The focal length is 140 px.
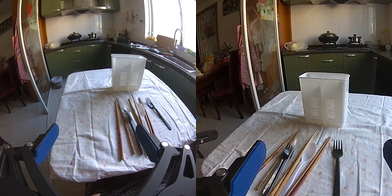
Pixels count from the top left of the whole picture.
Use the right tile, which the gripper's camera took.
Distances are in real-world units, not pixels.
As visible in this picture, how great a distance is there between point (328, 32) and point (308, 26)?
48.0 cm

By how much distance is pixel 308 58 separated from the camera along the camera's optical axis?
6.545ft

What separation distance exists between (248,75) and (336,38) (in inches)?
55.46

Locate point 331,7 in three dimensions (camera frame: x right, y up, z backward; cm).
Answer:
(55.7, 157.3, -206.2)

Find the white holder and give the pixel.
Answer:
(325, 99)

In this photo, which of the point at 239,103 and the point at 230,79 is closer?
the point at 230,79

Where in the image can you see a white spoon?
[302,163]

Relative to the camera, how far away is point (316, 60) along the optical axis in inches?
78.07

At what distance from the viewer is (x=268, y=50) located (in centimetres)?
168.9

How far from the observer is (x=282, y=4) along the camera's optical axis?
6.453 feet

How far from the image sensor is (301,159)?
0.329 metres

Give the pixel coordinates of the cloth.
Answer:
(370, 158)

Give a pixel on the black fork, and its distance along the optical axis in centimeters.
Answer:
(336, 170), 27.9 centimeters

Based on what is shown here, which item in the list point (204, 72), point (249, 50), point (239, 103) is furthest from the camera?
point (239, 103)

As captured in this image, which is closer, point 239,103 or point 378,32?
point 378,32

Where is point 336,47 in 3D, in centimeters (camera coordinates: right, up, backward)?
(60.5, 74.7, -195.4)

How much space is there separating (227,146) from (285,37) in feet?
6.941

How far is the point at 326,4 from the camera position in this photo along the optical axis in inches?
81.39

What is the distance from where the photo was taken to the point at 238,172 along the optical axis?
0.253 feet

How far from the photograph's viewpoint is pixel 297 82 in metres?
2.200

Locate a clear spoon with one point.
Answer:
(297, 142)

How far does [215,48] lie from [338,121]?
3600 mm
